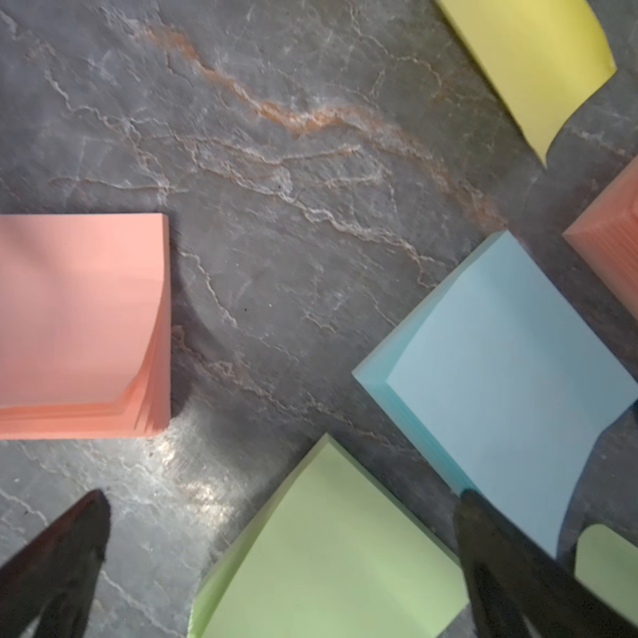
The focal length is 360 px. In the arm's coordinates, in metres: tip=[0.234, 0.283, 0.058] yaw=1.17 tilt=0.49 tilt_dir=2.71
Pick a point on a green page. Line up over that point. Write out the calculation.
Green page: pixel (334, 565)
Spot straight below the gripper: (278, 450)
Gap right in the picture ~ 0.021 m
Gap up in the picture ~ -0.036 m
Picture right, in the arm's axes = (cos(yaw), sin(yaw)) = (cos(1.17), sin(1.17)) = (0.390, 0.921)
Picture up, in the arm's axes = (-sin(yaw), cos(yaw)) = (-0.921, 0.390)
Move = gap right * picture right + gap up * picture up = 0.021 * (0.390, 0.921) + (-0.036) * (-0.921, 0.390) = (0.041, 0.005) m
New position = tip + move = (0.234, 0.283) + (0.041, 0.005) = (0.275, 0.288) m
Distance to move = sqrt(0.041**2 + 0.005**2) = 0.041 m
Lined up already (within 0.02 m)? 0.041 >= 0.02, so no
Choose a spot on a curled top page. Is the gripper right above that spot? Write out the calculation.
Curled top page: pixel (536, 43)
Spot straight below the gripper: (278, 450)
Gap right in the picture ~ 0.098 m
Gap up in the picture ~ 0.149 m
Picture right, in the arm's axes = (cos(yaw), sin(yaw)) = (cos(1.17), sin(1.17)) = (0.390, 0.921)
Picture up, in the arm's axes = (-sin(yaw), cos(yaw)) = (-0.921, 0.390)
Move = gap right * picture right + gap up * picture up = 0.098 * (0.390, 0.921) + 0.149 * (-0.921, 0.390) = (-0.099, 0.148) m
New position = tip + move = (0.234, 0.283) + (-0.099, 0.148) = (0.135, 0.431) m
Distance to move = sqrt((-0.099)**2 + 0.148**2) = 0.178 m
Lined up (within 0.02 m)? 0.178 >= 0.02, so no
